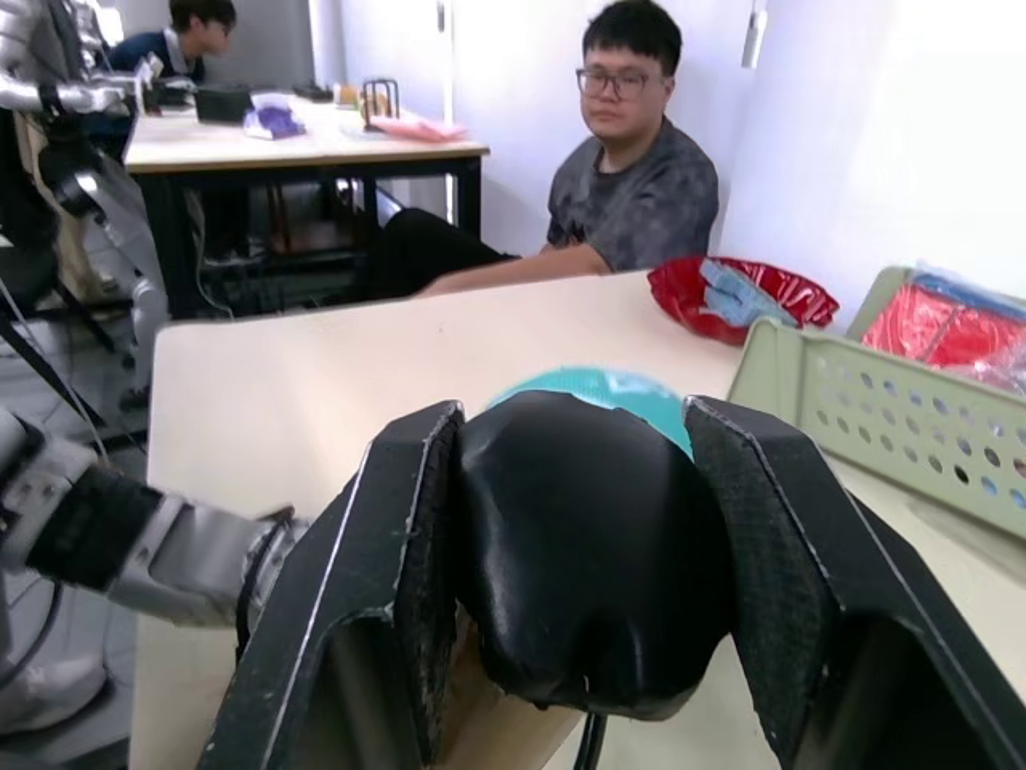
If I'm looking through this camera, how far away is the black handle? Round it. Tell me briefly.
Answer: Around 7 cm.
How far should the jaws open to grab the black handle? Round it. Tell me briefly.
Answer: Around 3 cm, I'd say.
